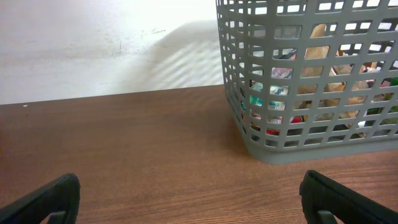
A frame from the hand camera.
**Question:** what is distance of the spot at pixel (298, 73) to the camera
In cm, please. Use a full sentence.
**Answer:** The image puts the spot at pixel (298, 73) at a depth of 22 cm.

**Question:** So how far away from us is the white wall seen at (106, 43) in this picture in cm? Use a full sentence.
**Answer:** The range from the camera to the white wall seen at (106, 43) is 53 cm.

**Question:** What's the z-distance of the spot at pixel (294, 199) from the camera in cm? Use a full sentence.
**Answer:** Seen from the camera, the spot at pixel (294, 199) lies at a depth of 28 cm.

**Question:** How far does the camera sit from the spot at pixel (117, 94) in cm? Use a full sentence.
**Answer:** Along the camera's viewing axis, the spot at pixel (117, 94) is 60 cm out.

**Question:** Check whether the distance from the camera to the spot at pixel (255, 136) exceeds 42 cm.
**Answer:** No.

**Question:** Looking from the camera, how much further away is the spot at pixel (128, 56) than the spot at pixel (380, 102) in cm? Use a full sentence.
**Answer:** Depth-wise, the spot at pixel (128, 56) exceeds the spot at pixel (380, 102) by 29 cm.

